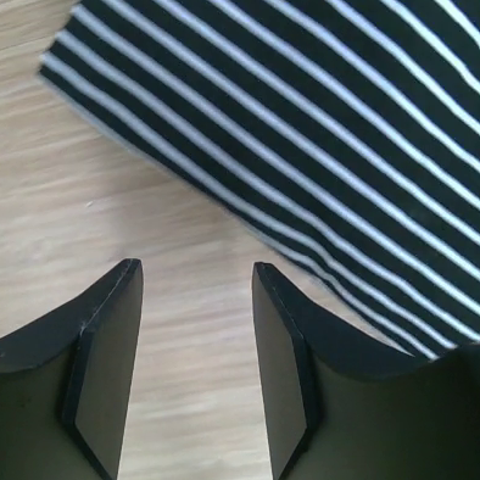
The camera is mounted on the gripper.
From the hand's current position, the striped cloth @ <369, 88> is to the right.
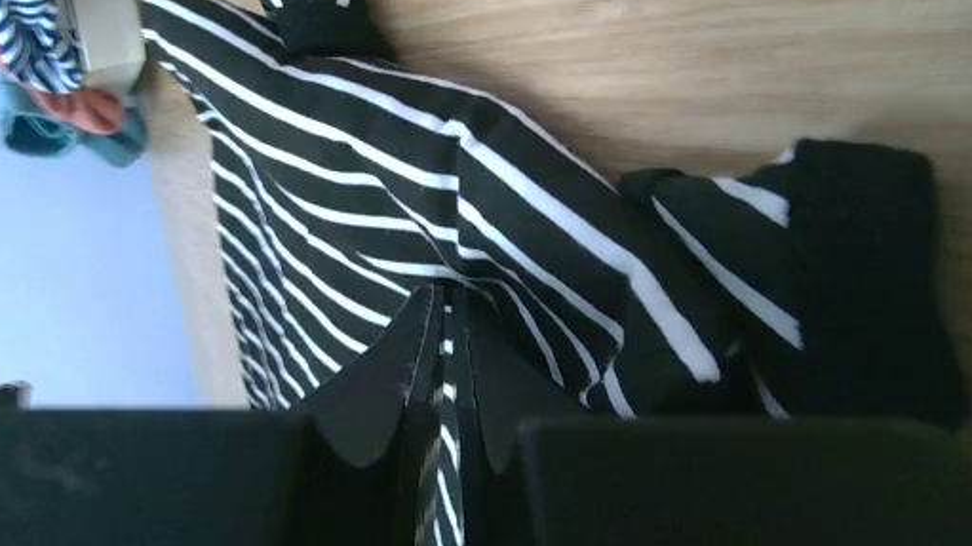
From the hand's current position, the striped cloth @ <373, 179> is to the left.
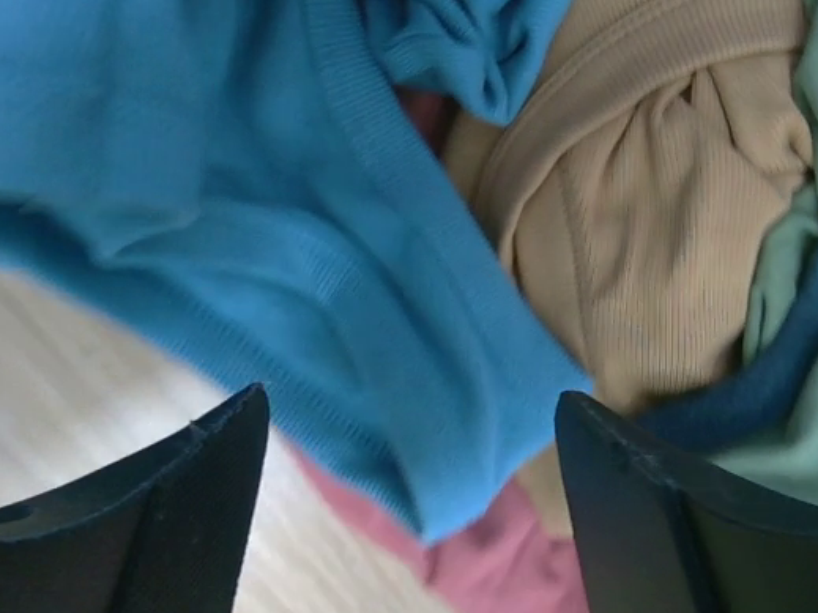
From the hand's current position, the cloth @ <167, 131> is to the left.
